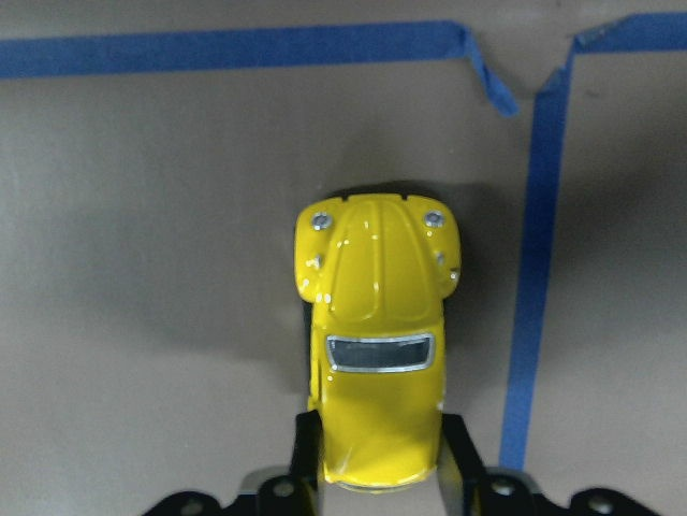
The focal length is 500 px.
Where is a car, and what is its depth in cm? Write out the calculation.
Position in the image: (378, 257)
Edges: (377, 194), (377, 491)
Size in the image = 491 − 194 = 297 px
Real size ≈ 8.9 cm
Distance = focal length × real size / size in the image = 500 × 8.9 / 297 = 15.0 cm
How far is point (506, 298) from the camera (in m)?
0.17
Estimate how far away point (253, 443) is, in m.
0.19
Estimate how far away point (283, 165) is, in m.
0.15
